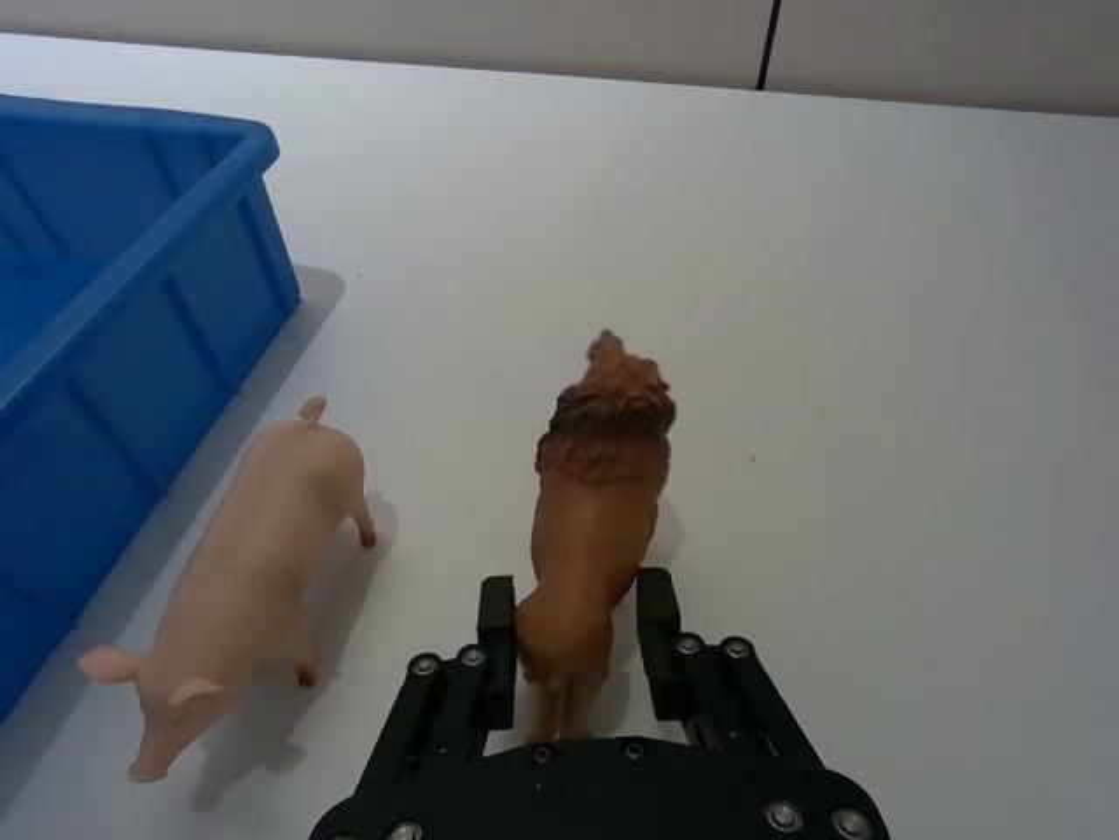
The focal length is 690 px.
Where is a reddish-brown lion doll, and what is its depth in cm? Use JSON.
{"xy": [598, 508], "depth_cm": 16.5}
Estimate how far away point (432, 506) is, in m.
0.224
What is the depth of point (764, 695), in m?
0.137
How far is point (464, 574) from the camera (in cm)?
20.8
